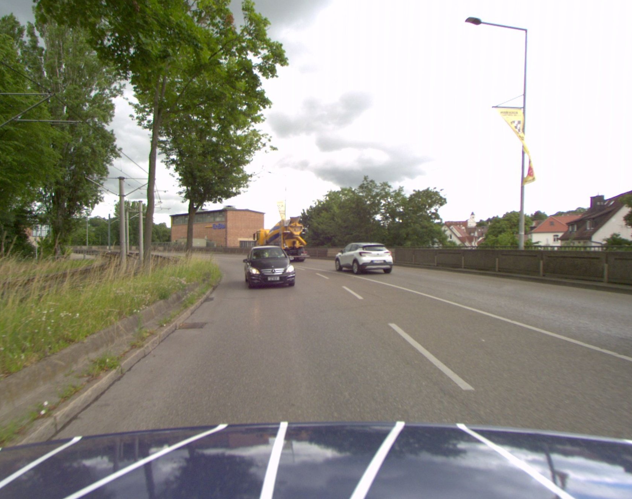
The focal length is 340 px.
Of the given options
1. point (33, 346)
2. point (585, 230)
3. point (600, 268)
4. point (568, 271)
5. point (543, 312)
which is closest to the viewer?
point (33, 346)

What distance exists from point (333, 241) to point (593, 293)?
34.2 metres

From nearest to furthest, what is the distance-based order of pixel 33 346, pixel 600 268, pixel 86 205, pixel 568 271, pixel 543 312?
pixel 33 346, pixel 543 312, pixel 600 268, pixel 568 271, pixel 86 205

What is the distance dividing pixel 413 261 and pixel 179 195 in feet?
44.4

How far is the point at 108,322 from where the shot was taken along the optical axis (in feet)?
17.2

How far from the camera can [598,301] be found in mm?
9520

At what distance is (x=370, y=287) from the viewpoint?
12.9m

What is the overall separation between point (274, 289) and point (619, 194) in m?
49.9

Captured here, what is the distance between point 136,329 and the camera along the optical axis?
487 centimetres

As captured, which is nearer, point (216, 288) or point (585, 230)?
point (216, 288)

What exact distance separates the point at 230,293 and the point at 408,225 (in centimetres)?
2722

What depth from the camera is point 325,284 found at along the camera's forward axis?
48.4 ft

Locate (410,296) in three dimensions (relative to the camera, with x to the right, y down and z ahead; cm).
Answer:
(283, 142, 1080)

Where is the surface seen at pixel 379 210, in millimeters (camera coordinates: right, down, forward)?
(6361, -3990, 35967)

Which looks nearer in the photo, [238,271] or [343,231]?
[238,271]

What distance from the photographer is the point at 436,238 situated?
30858 mm

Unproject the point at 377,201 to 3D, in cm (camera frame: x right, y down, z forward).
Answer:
(641, -515, 3783)

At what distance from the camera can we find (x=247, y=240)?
7492 centimetres

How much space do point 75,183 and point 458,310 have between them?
39981mm

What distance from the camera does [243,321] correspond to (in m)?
7.77

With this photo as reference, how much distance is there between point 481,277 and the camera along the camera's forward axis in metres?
14.6

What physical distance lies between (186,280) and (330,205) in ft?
153

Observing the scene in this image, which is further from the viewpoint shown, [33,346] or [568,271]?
[568,271]
